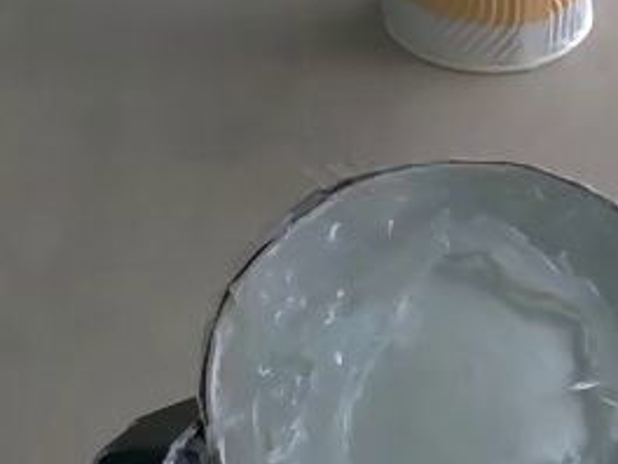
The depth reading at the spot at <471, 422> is 3 inches.
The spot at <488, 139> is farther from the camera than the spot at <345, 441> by 8 inches.
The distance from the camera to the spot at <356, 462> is 3 inches.
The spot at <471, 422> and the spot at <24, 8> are 12 inches apart.
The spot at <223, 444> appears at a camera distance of 3 inches.
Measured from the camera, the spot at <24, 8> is 13 inches away.
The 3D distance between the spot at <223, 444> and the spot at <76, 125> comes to 9 inches.
